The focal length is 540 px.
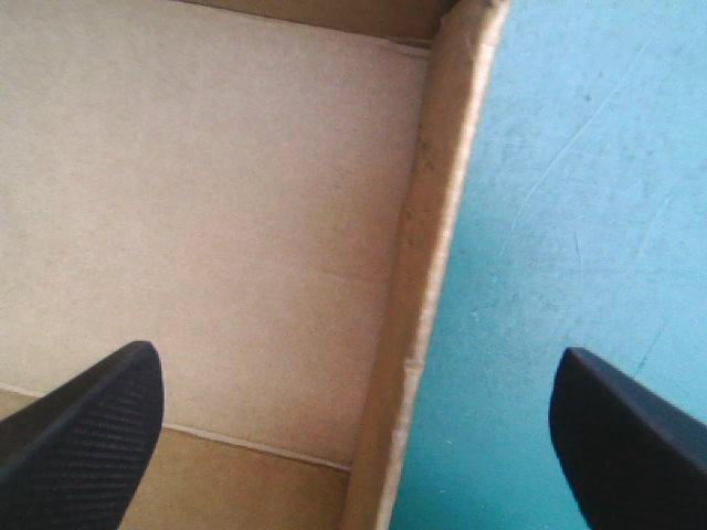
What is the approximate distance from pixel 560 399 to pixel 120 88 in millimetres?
197

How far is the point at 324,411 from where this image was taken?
235mm

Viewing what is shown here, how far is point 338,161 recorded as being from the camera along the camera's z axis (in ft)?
0.717

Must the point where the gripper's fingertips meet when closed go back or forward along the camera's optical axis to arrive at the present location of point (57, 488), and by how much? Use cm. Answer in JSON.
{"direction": "back", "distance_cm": 4.0}

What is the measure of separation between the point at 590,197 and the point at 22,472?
19.9 cm

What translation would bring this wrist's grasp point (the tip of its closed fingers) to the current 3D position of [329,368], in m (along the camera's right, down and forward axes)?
(-0.011, 0.023, 0.110)

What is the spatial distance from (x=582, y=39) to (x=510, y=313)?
4.22 inches

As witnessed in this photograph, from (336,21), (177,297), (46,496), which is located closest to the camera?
(46,496)

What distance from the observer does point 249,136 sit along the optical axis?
0.723 feet

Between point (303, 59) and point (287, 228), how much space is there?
0.220ft

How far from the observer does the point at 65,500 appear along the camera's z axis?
8.5 centimetres

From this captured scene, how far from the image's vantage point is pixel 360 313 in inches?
8.95

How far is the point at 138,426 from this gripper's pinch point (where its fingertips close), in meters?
0.046

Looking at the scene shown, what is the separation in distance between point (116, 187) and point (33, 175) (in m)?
0.036

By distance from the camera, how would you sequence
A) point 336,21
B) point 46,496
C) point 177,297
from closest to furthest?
point 46,496
point 336,21
point 177,297

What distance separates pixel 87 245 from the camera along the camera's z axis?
234 millimetres

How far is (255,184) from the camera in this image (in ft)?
0.733

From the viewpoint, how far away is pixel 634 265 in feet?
0.701

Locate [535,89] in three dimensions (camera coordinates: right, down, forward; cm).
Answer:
(6.9, -5.6, 20.7)

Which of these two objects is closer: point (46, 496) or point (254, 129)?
point (46, 496)

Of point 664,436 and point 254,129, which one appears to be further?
point 254,129

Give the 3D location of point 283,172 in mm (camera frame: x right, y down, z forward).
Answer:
(-28, -27, 221)

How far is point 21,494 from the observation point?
73 millimetres

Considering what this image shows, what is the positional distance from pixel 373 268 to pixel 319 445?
8.2 cm

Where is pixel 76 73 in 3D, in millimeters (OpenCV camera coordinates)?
(-111, -67, 223)

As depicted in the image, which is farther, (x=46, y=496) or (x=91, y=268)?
(x=91, y=268)

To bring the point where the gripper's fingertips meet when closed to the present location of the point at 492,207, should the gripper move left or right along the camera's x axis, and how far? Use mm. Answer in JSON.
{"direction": "right", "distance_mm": 54}
